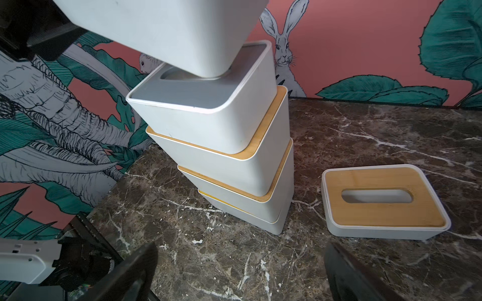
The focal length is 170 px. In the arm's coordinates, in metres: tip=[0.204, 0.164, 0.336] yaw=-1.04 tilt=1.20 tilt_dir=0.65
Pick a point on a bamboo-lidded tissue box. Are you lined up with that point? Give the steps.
Bamboo-lidded tissue box: at (380, 202)
Spot straight below the gripper: (286, 295)
Error right in the image ~ 0.214 m
Error up in the image ~ 0.135 m
Image right, in the arm's axes = (cos(yaw), sin(yaw)) = (cos(-1.04), sin(-1.04)) = (0.506, -0.862)
Image up, in the arm's axes = (-sin(yaw), cos(yaw)) = (0.862, 0.506)
Move = error right * image right + error up * image up = 0.214 * (0.506, -0.862) + 0.135 * (0.862, 0.506) = (0.225, -0.116) m
Target = tip + move = (0.204, 0.164) + (0.225, -0.116) = (0.429, 0.048) m
Length of the move = sqrt(0.225**2 + (-0.116)**2) = 0.253 m
Lined up (within 0.02 m)? 0.253 >= 0.02, so no
